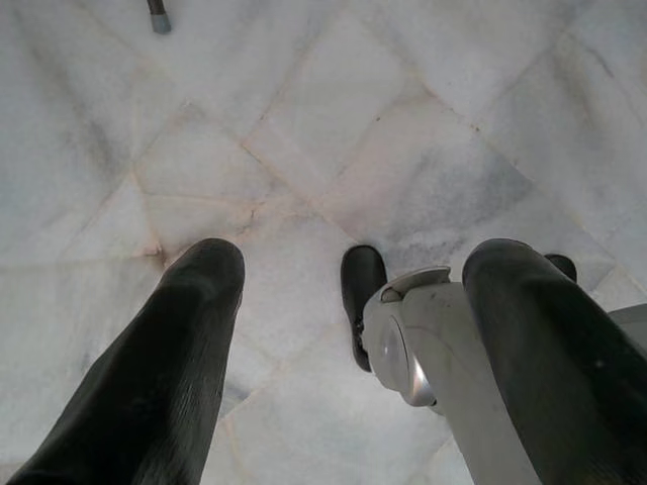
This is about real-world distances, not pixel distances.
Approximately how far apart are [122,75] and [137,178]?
15.5 cm

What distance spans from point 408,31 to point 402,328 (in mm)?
485

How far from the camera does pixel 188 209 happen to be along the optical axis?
0.626m

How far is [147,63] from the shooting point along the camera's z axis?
60.5 centimetres

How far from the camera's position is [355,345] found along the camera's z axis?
62.2 centimetres

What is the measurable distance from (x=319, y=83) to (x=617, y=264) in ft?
1.768

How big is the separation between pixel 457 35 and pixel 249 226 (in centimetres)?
42.5

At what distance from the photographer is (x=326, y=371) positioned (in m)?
0.634

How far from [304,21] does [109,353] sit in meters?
0.638

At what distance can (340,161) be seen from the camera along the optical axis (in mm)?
618

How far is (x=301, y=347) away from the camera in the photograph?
635 mm

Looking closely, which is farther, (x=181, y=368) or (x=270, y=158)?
(x=270, y=158)

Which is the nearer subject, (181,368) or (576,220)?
(181,368)

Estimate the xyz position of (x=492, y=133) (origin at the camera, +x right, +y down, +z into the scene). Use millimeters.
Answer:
(253, -167, 616)

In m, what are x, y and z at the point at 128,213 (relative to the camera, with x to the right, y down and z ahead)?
(-0.306, -0.047, 0.627)

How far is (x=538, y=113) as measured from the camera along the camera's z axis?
615mm

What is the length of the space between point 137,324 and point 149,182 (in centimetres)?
61.4

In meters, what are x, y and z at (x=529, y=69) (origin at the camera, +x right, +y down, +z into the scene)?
(0.306, -0.264, 0.611)

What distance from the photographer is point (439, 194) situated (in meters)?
0.622

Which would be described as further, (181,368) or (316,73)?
(316,73)

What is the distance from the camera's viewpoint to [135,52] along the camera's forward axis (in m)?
0.604
